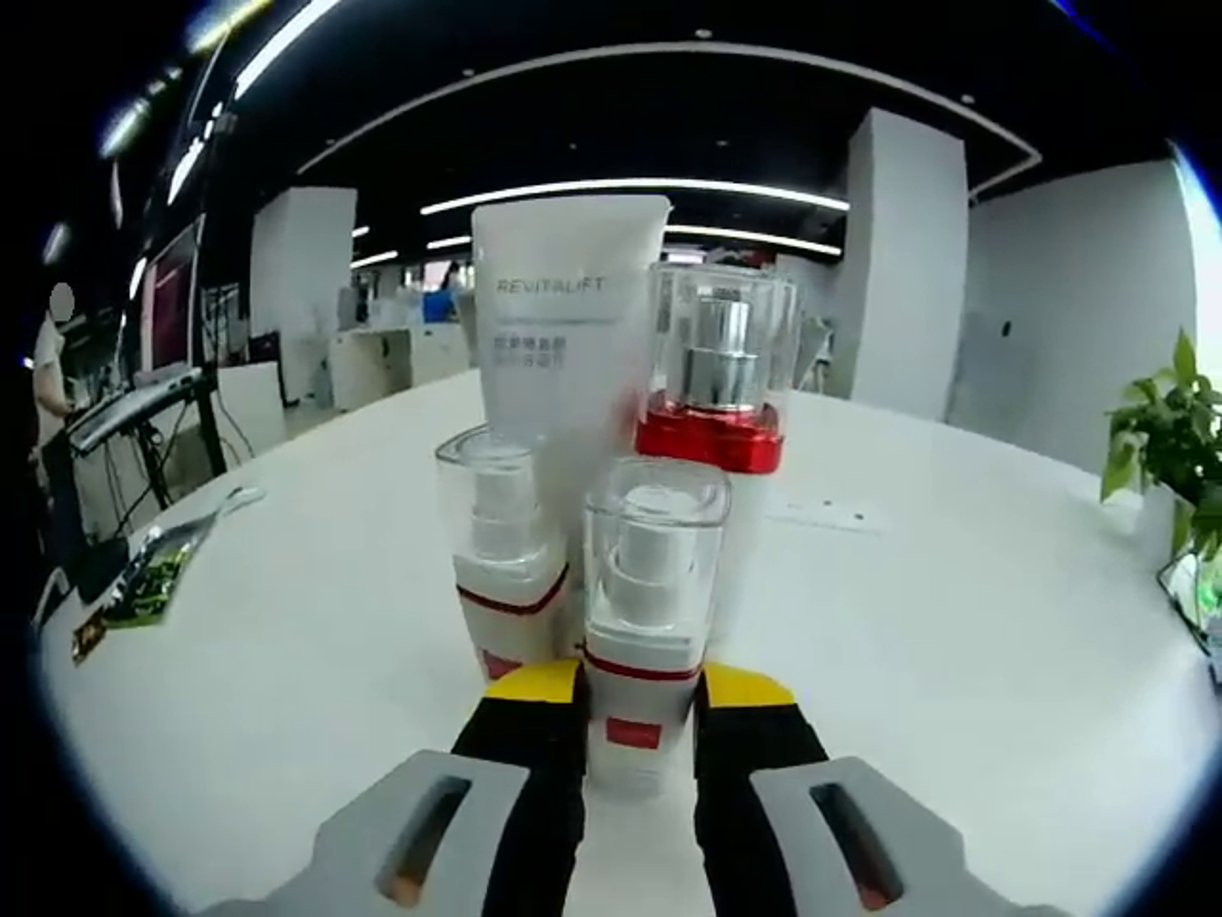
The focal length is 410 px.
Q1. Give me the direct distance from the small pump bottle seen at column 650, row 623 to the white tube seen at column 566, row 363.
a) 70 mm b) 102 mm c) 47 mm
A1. a

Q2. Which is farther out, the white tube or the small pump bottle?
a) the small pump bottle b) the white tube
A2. b

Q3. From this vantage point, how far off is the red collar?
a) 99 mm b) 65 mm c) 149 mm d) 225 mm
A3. a

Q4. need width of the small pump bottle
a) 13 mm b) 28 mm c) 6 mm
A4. b

